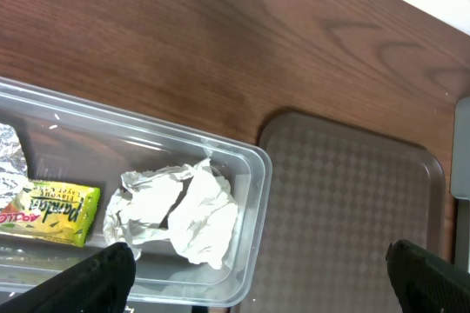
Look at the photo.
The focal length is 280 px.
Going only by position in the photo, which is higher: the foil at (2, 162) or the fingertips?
The foil at (2, 162) is higher in the photo.

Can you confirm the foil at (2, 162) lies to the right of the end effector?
no

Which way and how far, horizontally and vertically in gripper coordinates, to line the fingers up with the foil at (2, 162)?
It's 0.228 m left and 0.041 m down in the gripper's frame.

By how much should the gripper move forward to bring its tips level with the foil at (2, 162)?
The foil at (2, 162) is 0.150 m ahead.

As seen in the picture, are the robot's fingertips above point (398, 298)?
Yes.

